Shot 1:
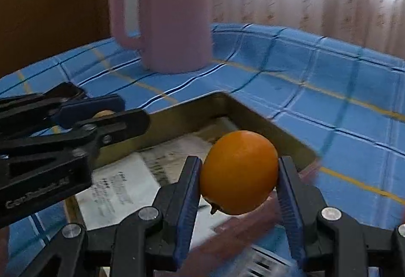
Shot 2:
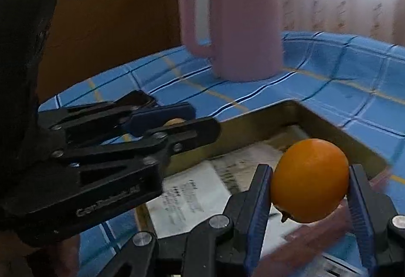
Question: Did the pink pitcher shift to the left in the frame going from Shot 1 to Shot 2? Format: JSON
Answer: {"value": "no"}

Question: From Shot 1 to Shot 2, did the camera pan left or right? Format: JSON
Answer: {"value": "left"}

